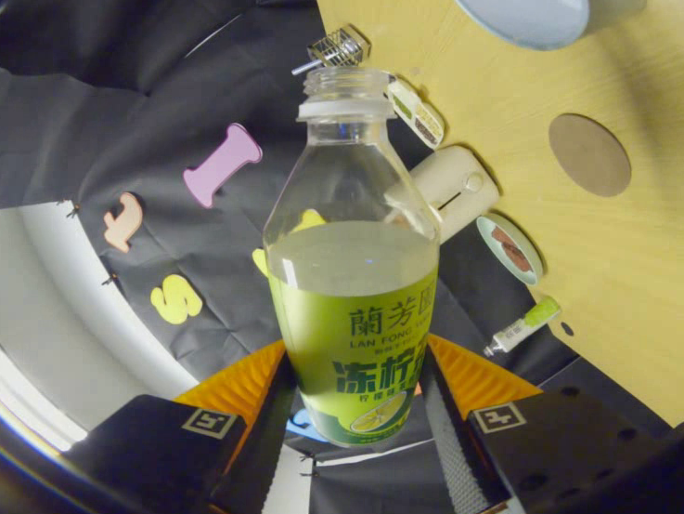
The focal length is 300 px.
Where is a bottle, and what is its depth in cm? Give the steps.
Position in the image: (352, 239)
Edge pixels: (266, 257), (437, 257)
Span in the image = 437 - 266 = 171 px
Actual span: about 5.0 cm
Distance = focal length * actual span / span in the image = 300 * 5.0 / 171 = 8.8 cm
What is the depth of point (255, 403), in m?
0.075
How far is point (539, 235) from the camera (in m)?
0.525
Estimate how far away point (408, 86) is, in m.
0.585
